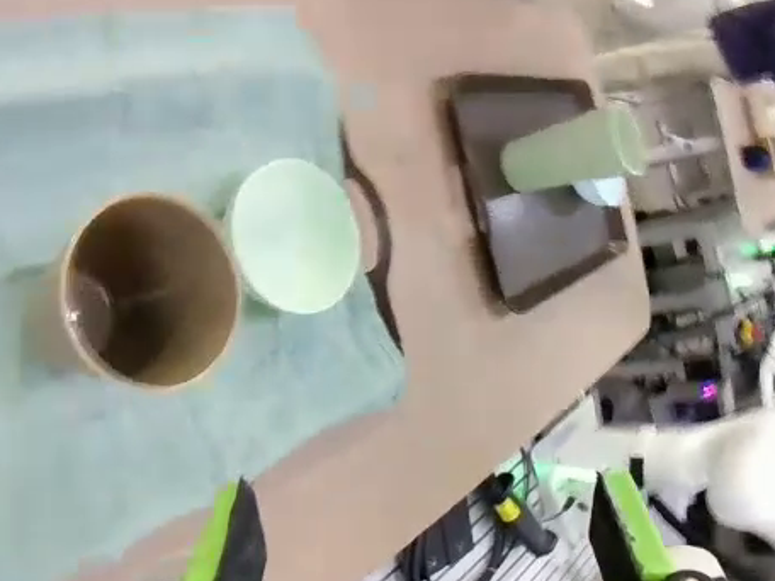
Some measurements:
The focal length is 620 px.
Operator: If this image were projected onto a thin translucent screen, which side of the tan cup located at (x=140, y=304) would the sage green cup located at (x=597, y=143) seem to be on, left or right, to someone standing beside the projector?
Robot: right
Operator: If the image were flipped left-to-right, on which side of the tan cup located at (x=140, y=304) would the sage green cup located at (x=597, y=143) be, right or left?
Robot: left
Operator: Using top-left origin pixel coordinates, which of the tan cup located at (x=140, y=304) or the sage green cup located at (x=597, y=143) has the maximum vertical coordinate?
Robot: the tan cup
